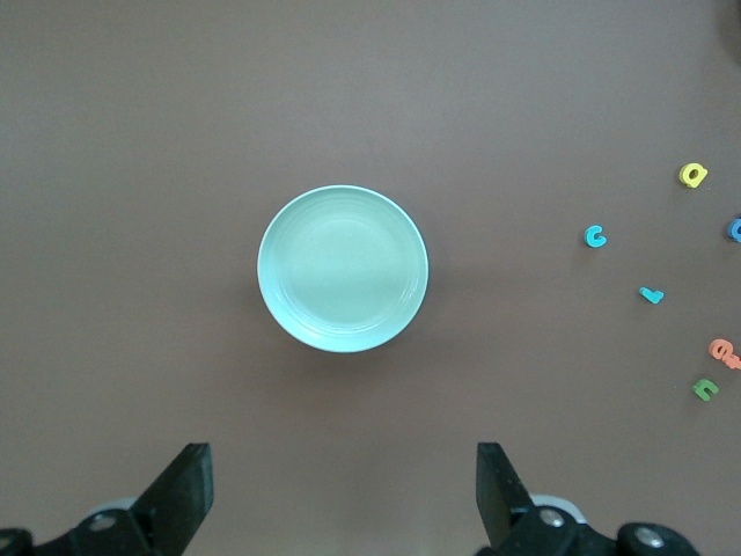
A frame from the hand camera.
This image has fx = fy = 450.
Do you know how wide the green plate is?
0.197 metres.
